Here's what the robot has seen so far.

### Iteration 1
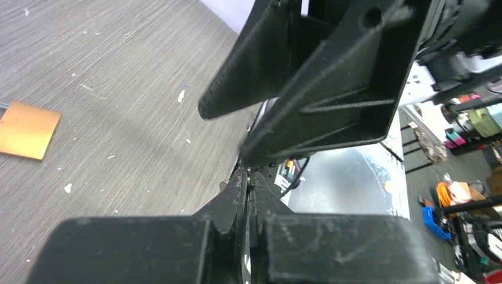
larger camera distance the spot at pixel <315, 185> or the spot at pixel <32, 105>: The spot at pixel <315, 185>.
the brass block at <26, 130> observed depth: 29.8 cm.
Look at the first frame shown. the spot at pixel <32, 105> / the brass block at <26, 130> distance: 4.7 cm.
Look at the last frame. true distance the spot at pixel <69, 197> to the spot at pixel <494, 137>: 487.9 cm.

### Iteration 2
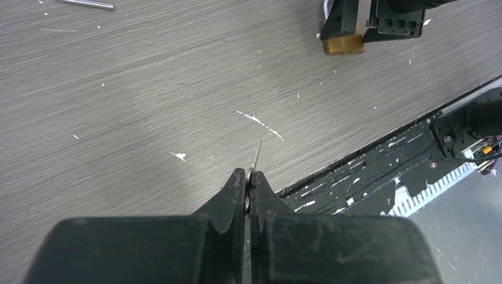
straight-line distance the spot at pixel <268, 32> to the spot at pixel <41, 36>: 28.3 cm.
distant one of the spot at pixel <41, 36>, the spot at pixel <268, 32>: The spot at pixel <268, 32>.
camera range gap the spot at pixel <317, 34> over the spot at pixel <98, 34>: 8.7 cm.
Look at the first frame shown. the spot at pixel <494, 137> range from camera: 355.1 cm.

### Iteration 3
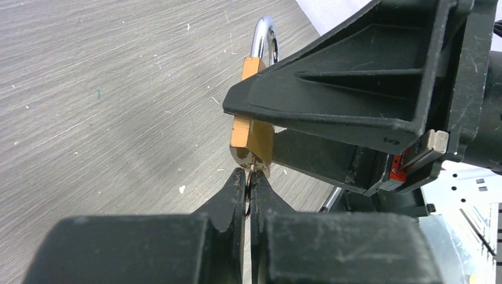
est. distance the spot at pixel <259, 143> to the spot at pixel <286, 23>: 52.7 cm.
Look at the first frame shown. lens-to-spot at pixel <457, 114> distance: 115.4 cm.
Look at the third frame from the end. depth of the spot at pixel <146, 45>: 47.0 cm.
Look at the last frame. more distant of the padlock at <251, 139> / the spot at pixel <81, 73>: The spot at pixel <81, 73>.
